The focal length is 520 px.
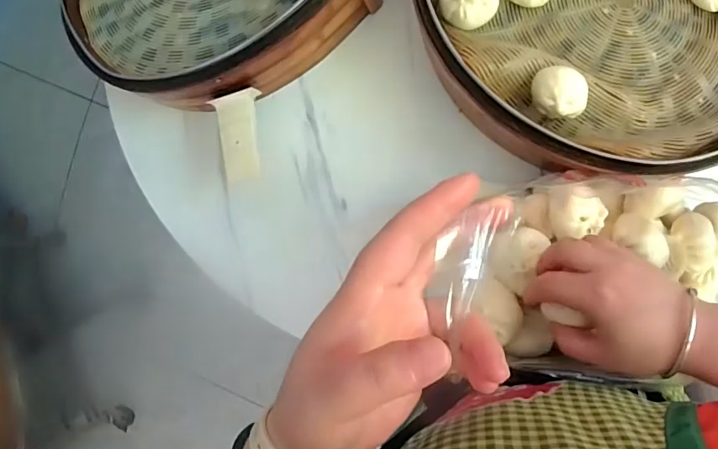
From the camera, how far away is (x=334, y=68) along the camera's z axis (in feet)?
1.765

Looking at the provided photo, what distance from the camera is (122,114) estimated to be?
1.952 feet

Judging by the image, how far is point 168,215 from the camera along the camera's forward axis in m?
0.588

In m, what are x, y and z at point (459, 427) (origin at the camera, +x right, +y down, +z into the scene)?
(0.053, 0.116, 0.274)

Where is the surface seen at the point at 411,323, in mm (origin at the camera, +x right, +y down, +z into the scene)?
(23, 44, 229)

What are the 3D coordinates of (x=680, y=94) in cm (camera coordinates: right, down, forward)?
(29.5, -12.5, 40.4)

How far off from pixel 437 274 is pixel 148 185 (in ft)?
1.539

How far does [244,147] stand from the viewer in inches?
19.71

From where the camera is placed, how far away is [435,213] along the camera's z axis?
8.32 inches

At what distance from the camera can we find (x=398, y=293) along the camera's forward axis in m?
0.220

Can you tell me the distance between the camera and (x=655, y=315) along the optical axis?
0.891ft

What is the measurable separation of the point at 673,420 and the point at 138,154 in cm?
60.0

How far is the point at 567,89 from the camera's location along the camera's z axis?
0.389 meters

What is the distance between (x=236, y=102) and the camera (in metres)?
0.499
